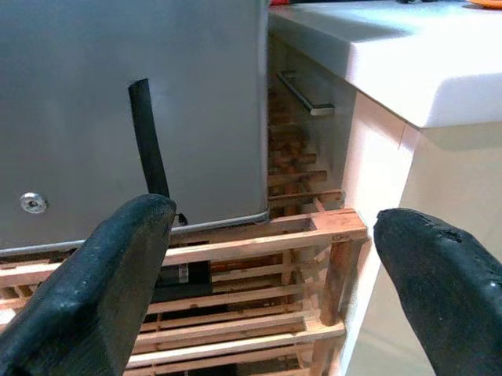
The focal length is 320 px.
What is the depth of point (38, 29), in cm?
19.6
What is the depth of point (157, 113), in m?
0.23
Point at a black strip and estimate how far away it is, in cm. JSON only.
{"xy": [150, 149], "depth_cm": 24.8}
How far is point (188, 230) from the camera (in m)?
0.30
